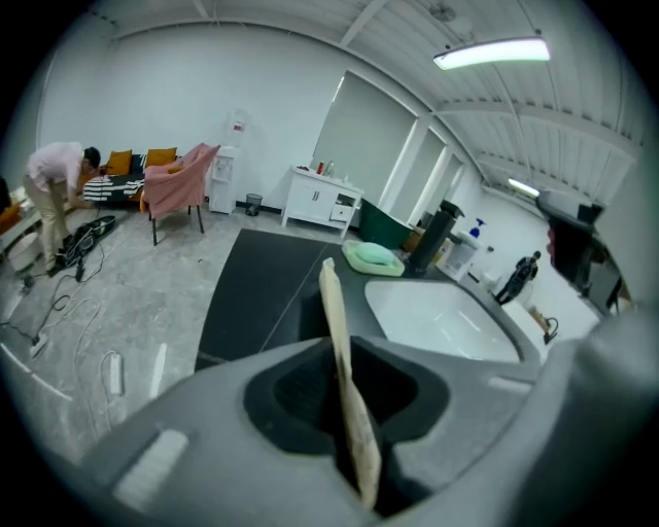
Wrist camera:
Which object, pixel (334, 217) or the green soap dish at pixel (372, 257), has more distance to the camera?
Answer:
Pixel (334, 217)
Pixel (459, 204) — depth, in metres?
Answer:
3.198m
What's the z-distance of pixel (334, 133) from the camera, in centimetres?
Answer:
183.3cm
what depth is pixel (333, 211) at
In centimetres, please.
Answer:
199.9cm
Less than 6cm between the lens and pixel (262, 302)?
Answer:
No
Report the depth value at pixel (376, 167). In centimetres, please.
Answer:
233.7cm
